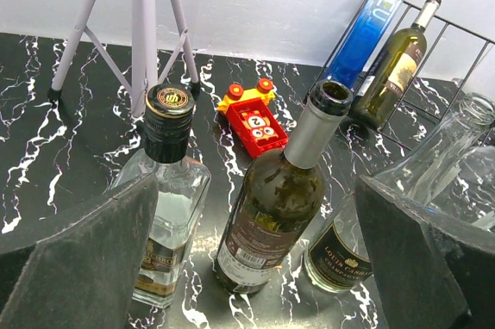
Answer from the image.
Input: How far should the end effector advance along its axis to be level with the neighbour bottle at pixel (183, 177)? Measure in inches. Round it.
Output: about 2 inches
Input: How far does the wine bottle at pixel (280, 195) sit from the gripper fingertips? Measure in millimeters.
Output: about 134 millimeters
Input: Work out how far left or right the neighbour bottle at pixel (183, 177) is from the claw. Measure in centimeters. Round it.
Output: left 5 centimeters
